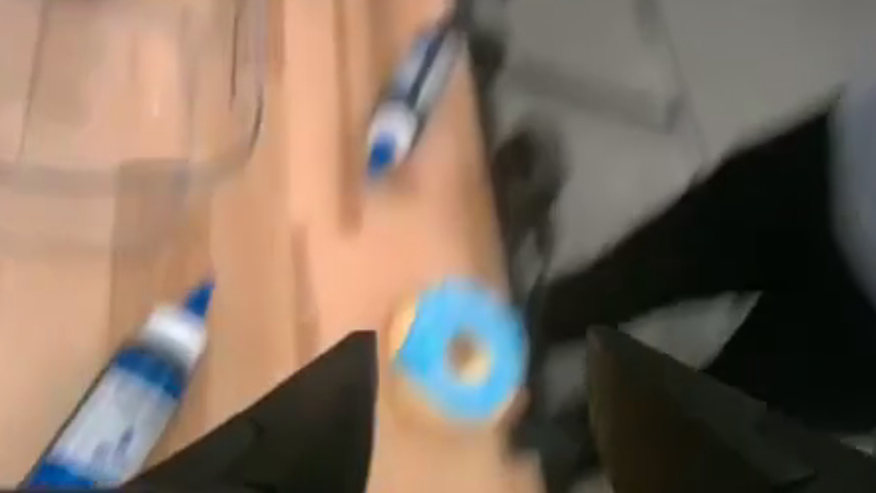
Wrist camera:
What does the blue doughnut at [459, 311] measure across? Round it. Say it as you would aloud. Seven centimetres
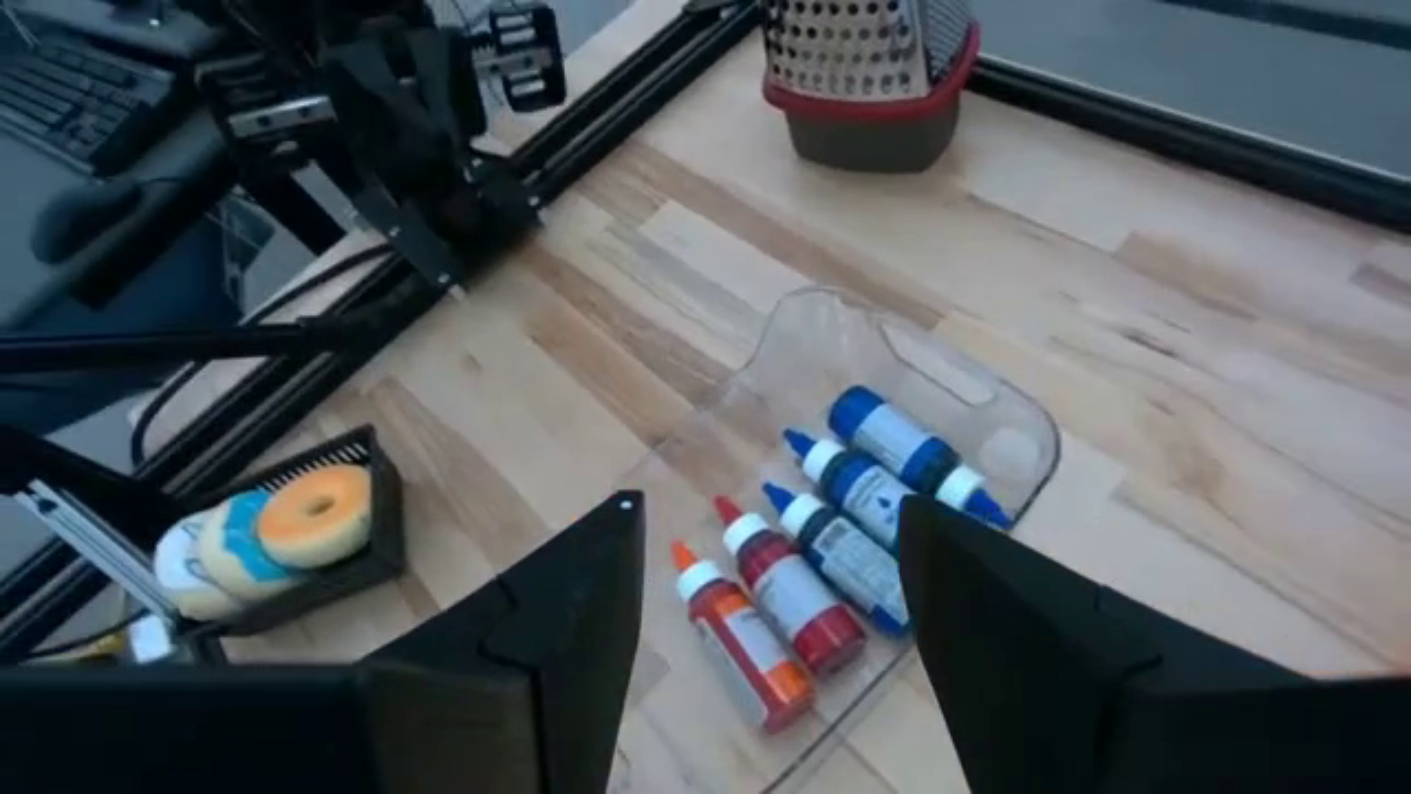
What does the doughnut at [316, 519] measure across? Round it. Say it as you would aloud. Eight centimetres
